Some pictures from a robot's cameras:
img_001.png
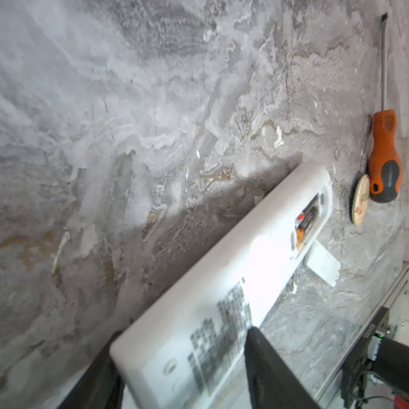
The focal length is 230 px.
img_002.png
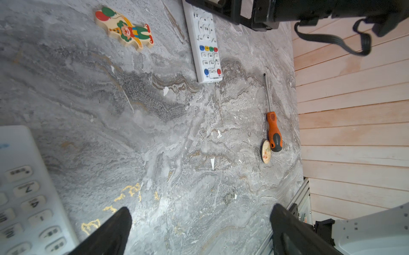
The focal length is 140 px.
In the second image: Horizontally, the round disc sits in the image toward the right.
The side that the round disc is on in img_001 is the right.
